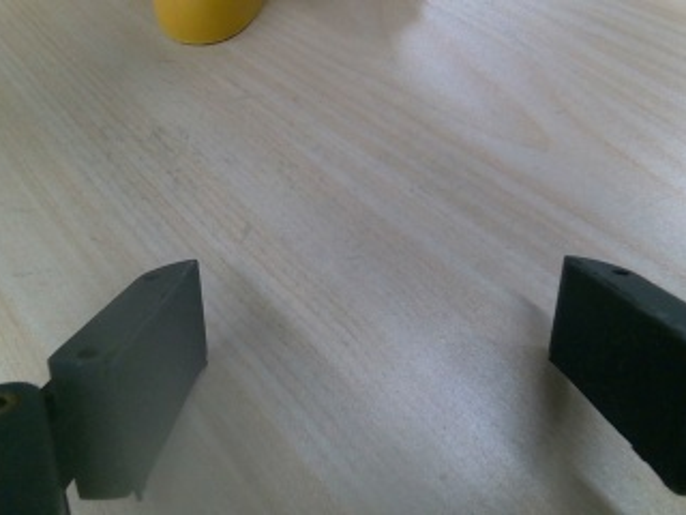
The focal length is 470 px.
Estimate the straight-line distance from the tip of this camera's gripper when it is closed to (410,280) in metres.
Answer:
0.009

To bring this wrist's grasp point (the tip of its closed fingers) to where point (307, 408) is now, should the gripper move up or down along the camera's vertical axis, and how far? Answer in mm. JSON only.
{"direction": "down", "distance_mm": 26}

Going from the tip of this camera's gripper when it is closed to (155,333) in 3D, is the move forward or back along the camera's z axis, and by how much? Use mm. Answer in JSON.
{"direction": "back", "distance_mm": 42}

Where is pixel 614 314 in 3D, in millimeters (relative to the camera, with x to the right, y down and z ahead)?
(43, 9, 74)

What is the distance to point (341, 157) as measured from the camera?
0.437 feet

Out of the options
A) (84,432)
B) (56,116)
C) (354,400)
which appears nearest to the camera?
(84,432)

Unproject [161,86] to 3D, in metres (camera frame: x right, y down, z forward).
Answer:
(-0.058, -0.054, 0.147)

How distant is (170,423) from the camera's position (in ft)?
0.25

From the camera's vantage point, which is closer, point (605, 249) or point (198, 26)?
point (605, 249)

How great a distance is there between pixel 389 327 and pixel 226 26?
11.5 centimetres

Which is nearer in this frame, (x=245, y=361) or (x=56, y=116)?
(x=245, y=361)

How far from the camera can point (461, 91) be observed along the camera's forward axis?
146 millimetres

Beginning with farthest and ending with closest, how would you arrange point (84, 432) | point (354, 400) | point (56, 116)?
1. point (56, 116)
2. point (354, 400)
3. point (84, 432)

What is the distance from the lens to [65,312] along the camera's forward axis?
0.11 m

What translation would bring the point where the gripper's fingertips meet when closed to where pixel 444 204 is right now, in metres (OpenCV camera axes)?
(0.020, -0.020, 0.013)

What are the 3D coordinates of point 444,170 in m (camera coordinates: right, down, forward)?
(0.028, -0.024, 0.131)

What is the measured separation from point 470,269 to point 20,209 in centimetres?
12.1

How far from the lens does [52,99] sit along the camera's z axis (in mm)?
144

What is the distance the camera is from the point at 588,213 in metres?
0.12

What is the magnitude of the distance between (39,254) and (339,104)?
0.306ft

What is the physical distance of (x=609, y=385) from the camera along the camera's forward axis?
0.251ft

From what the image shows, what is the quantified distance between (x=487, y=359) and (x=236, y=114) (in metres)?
0.10

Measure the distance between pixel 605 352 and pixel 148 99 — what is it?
0.14 meters

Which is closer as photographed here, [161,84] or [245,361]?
[245,361]

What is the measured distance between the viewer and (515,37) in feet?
0.52

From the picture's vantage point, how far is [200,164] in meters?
0.13
